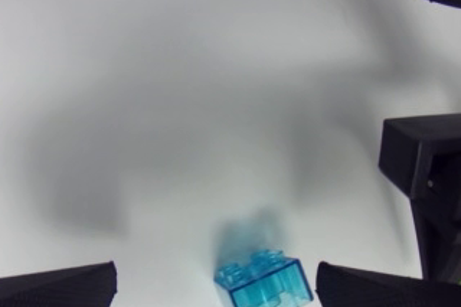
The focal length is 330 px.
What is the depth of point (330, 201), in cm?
16.5
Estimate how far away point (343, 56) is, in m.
0.181
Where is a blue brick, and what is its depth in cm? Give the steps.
Location: (264, 290)
Edge pixels: (224, 304), (301, 267)
Span in pixels = √((301 - 224)² + (304 - 267)²) = 85 px
True span ≈ 3.4 cm
Distance from the camera = focal length × true span / span in pixels = 330 × 3.4 / 85 = 13.2 cm
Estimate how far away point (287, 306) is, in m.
0.123
